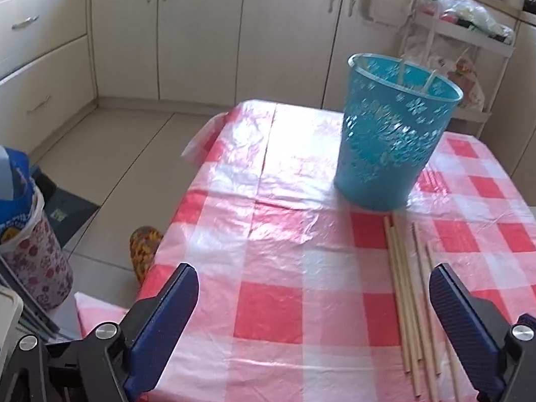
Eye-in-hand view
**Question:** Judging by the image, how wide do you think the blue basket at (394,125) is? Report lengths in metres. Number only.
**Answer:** 0.106

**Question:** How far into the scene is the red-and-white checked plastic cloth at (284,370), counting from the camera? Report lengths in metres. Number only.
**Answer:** 0.201

